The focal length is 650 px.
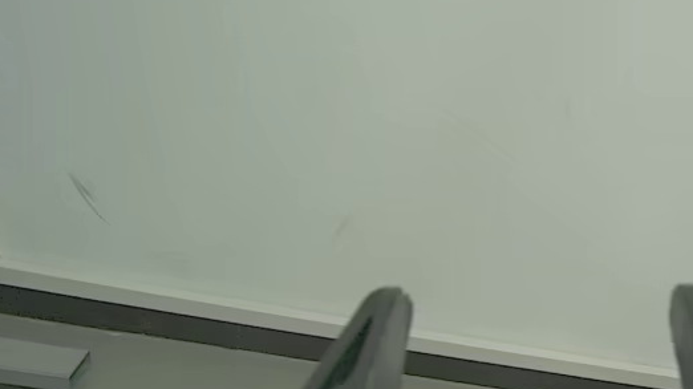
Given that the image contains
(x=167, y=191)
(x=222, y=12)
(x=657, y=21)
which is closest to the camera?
(x=657, y=21)

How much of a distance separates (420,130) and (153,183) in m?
0.287

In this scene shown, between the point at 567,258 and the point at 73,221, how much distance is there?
1.767 feet

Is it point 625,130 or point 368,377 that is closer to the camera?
point 368,377

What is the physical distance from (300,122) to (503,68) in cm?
21.0

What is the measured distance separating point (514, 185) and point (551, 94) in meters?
0.105

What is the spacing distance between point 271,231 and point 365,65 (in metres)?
0.216

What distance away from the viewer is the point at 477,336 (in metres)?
0.765

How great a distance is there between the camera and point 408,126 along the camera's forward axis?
0.664 m

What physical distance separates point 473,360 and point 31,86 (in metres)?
0.547

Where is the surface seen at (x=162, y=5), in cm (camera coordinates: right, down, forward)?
(-16.0, -17.0, 66.2)

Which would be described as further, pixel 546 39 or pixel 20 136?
pixel 20 136

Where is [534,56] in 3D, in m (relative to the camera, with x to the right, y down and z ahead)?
(0.177, -0.134, 0.608)

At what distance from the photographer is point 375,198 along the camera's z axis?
27.78 inches

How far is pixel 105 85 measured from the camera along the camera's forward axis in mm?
708

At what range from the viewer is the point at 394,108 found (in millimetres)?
658

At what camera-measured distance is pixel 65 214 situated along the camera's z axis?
0.783 m

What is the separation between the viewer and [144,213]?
2.506ft

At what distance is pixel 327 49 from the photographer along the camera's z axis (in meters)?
0.648

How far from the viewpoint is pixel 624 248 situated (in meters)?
0.676

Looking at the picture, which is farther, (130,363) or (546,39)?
(130,363)

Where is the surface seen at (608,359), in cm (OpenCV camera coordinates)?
(32.2, 20.6, 74.6)

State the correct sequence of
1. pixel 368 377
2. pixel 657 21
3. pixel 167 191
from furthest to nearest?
pixel 167 191 > pixel 657 21 > pixel 368 377
